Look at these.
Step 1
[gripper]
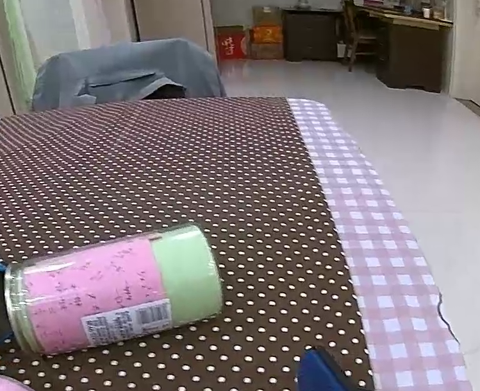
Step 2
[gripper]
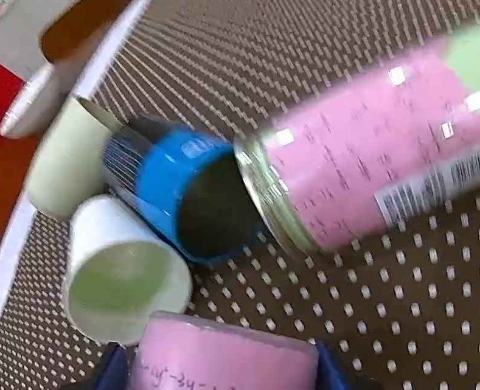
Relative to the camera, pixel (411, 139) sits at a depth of 5.1 inches.
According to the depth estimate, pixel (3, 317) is 13.8 inches from the camera.
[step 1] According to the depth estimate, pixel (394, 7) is 158.0 inches from the camera.
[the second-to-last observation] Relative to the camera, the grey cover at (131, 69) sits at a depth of 37.2 inches.
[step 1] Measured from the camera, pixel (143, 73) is 37.0 inches away.
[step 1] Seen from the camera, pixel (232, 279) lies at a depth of 12.0 inches.
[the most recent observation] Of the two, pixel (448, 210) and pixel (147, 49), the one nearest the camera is pixel (448, 210).
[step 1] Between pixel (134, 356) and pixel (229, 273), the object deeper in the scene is pixel (229, 273).
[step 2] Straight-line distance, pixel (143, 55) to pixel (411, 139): 17.2 inches.
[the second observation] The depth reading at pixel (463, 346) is 5.0 inches.
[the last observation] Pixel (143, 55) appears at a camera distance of 19.0 inches.
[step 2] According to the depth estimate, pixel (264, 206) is 5.9 inches from the camera.
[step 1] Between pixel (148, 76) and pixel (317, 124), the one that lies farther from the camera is pixel (148, 76).
